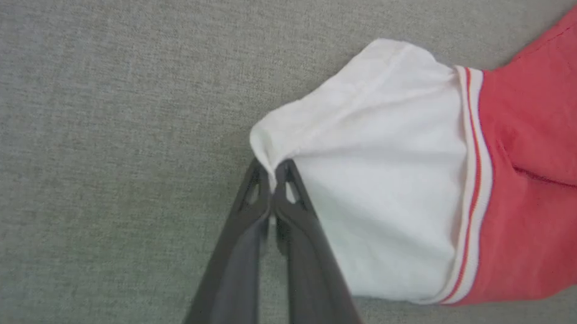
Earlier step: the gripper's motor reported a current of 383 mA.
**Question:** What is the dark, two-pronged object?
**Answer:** It is the robot's or hand-held tool's gripper.

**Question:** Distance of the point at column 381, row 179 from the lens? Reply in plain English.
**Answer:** Measured from the camera, the point at column 381, row 179 is 5.5in away.

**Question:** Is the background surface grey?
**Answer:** Yes, the background surface is grey.

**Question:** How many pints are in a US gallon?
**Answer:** 8 pints

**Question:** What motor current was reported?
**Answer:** 383 mA

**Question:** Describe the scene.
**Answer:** A dark two-fingered gripper is at the edge of a piece of white and red fabric, which may be a garment. The fabric lies on a plain grey textured surface. A red and white striped band separates its white and red parts.

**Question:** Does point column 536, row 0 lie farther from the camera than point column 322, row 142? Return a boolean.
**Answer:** True

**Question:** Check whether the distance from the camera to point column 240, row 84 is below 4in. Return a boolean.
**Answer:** False

